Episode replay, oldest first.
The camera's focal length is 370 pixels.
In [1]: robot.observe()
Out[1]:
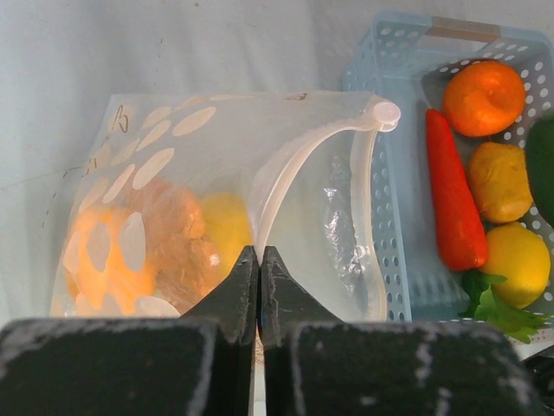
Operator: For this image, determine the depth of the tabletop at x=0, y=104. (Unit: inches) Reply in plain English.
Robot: The z-distance from the camera to the tabletop at x=0, y=104 is 12 inches.
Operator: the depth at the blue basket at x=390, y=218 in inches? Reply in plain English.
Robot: In this image, the depth of the blue basket at x=390, y=218 is roughly 12 inches.
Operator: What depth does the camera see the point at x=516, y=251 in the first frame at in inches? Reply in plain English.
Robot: The estimated depth of the point at x=516, y=251 in the first frame from the camera is 14 inches.
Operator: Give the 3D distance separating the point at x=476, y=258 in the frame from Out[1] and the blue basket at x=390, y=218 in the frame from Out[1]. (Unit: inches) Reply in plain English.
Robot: In the real scene, the point at x=476, y=258 in the frame from Out[1] and the blue basket at x=390, y=218 in the frame from Out[1] are separated by 5 inches, point to point.
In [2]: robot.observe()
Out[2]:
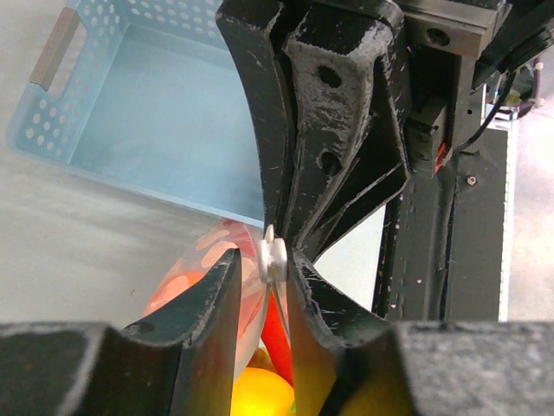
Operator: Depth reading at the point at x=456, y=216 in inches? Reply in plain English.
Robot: From the viewpoint of this photo, the point at x=456, y=216 is 16 inches away.
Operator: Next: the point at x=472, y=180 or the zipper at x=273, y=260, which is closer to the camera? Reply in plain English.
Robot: The point at x=472, y=180 and the zipper at x=273, y=260 differ in depth, and the closer of them is the zipper at x=273, y=260.
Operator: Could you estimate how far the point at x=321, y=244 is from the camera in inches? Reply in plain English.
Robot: The depth of the point at x=321, y=244 is 7 inches.
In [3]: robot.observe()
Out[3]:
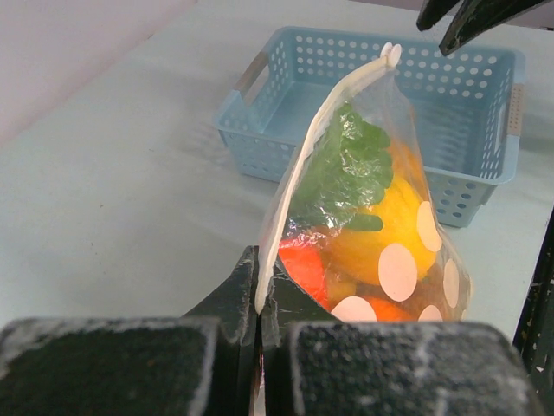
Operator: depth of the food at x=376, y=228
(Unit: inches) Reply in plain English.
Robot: The food at x=376, y=228 has a depth from the camera of 8 inches.
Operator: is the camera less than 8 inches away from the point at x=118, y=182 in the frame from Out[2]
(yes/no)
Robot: No.
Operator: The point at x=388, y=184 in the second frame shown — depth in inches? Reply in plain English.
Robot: The z-distance from the camera to the point at x=388, y=184 in the second frame shown is 7 inches.
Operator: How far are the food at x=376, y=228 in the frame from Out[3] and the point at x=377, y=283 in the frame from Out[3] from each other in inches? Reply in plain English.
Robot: The distance separating the food at x=376, y=228 in the frame from Out[3] and the point at x=377, y=283 in the frame from Out[3] is roughly 1 inch.
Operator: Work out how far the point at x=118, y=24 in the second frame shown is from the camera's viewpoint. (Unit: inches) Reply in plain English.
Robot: The point at x=118, y=24 in the second frame shown sits 16 inches from the camera.
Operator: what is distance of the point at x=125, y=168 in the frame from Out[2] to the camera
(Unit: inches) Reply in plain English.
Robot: The point at x=125, y=168 in the frame from Out[2] appears at a camera distance of 16 inches.
